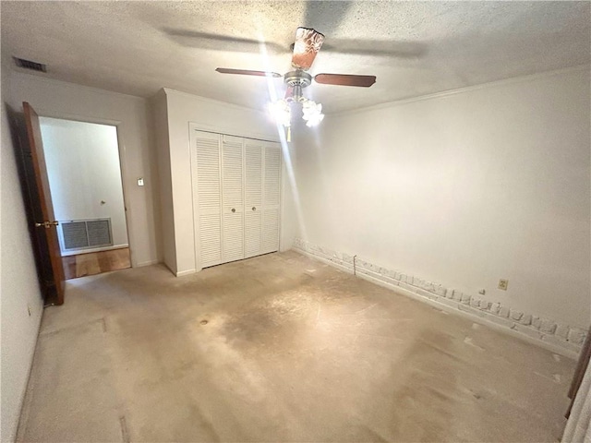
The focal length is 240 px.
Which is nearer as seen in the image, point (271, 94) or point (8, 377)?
point (8, 377)

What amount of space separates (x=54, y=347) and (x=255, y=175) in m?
2.91

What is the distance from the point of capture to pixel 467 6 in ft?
4.19

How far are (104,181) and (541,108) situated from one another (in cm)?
594

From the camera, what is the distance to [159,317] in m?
2.37

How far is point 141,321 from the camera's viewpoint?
7.48 feet

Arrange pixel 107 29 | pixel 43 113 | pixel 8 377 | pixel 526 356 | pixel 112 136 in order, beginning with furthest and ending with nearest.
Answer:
1. pixel 112 136
2. pixel 43 113
3. pixel 526 356
4. pixel 107 29
5. pixel 8 377

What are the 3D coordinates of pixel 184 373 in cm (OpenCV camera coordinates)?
(-81, 110, 173)

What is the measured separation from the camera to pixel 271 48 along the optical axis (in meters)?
1.80

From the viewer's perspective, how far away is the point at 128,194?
3293 mm

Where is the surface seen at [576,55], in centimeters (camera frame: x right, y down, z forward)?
(203, -120, 172)

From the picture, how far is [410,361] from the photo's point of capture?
6.31 feet

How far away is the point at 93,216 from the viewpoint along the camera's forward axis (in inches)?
165

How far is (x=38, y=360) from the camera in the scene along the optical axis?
1.79m

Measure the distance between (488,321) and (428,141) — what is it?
6.55 ft

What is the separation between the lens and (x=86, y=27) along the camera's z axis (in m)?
1.60

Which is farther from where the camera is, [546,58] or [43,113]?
[43,113]

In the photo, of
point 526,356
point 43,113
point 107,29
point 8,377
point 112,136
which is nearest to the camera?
point 8,377

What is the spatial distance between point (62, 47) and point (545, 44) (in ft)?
11.6

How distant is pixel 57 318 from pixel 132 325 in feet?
2.48

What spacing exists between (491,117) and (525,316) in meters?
1.90

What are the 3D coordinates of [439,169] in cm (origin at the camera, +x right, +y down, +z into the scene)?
(159, -58, 264)

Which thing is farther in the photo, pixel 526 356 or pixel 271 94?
pixel 271 94
